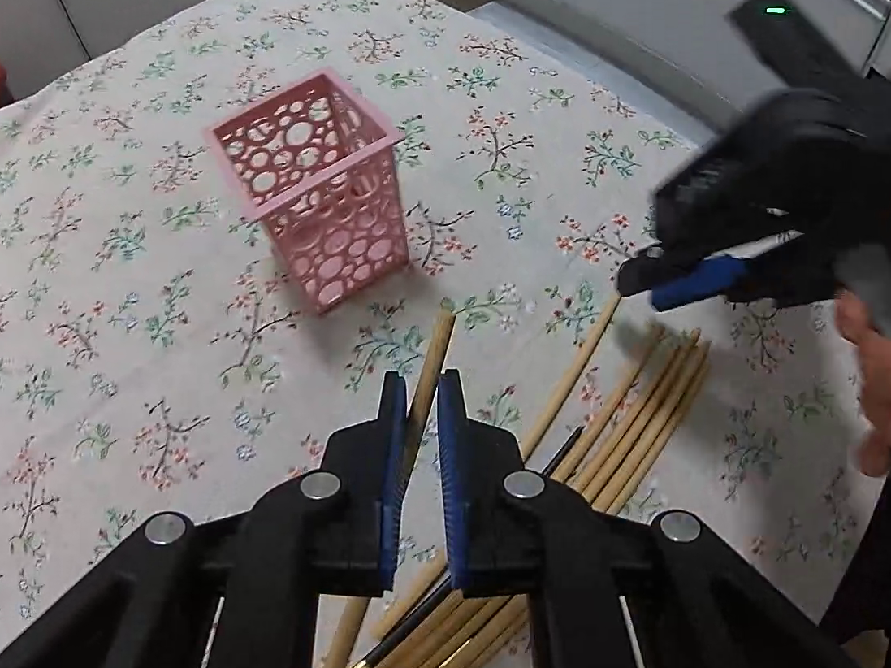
**Would the pink basket at (307, 156) go between two walls 1.2 inches apart?**
no

**The pink basket at (307, 156): how long? In inches, please. Digits only.**
4.6

**What distance separates the pink basket at (307, 156) from the camera? In inches, please. Digits only.**
11.2

